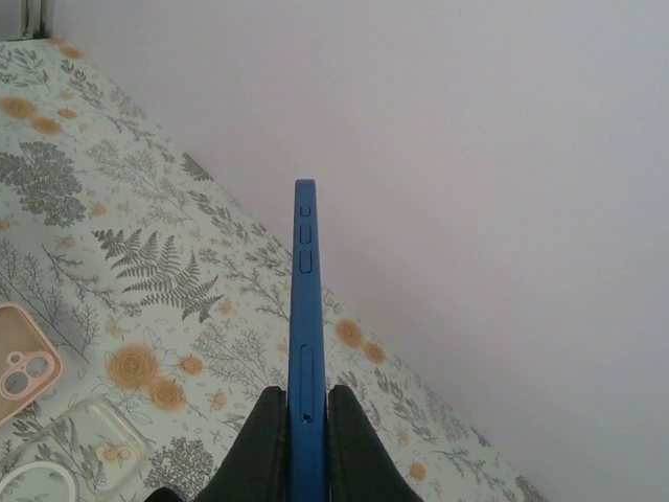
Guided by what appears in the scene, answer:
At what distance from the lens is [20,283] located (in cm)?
39.8

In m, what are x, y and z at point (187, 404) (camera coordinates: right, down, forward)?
(-0.139, 0.144, 0.412)

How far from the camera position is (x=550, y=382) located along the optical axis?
505mm

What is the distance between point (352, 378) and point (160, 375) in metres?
0.223

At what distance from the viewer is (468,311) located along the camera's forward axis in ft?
1.702

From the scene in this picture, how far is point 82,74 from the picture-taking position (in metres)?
0.616

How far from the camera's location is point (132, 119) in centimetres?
61.1

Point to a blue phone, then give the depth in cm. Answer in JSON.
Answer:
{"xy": [305, 272], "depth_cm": 12.3}

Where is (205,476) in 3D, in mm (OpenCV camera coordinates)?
(-113, 197, 382)

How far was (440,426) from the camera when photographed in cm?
55.5

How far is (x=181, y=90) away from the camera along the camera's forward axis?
590 mm

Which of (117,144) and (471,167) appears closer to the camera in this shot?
(471,167)

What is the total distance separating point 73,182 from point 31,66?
0.705ft

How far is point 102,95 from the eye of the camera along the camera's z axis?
61.0cm

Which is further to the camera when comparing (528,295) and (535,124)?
(528,295)

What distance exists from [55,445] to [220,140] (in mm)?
401

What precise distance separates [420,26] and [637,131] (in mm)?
201

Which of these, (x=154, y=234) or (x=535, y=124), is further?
(x=154, y=234)
